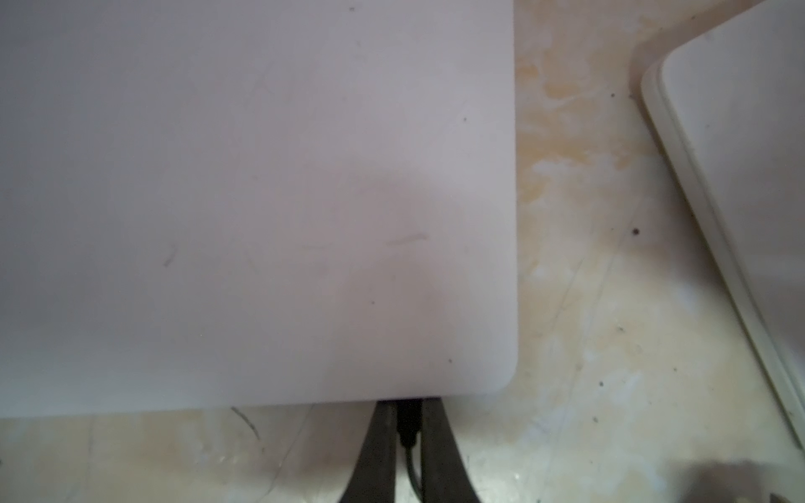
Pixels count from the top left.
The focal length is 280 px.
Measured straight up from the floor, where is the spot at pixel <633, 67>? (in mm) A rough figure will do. 0 mm
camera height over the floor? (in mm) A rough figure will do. 96 mm
